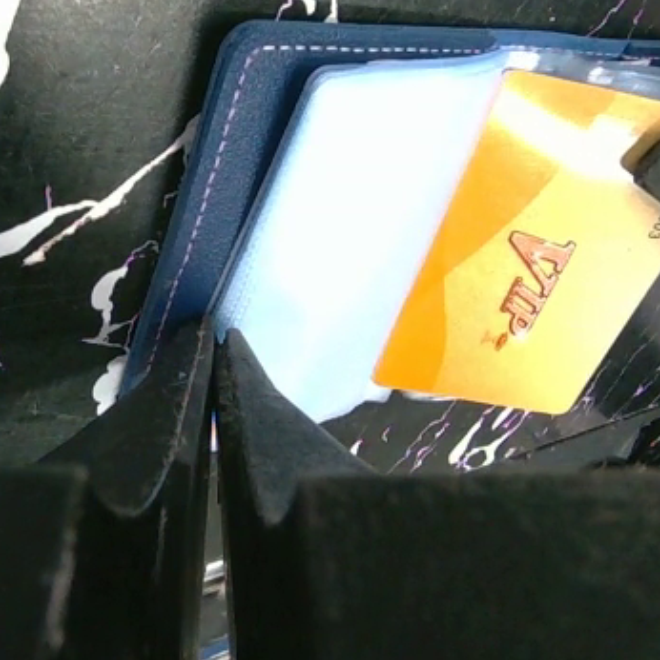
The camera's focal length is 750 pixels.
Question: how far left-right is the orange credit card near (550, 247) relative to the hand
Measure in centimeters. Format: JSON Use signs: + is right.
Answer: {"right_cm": 7.5}

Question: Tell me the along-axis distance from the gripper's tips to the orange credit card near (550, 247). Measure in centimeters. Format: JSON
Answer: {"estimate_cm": 2.5}

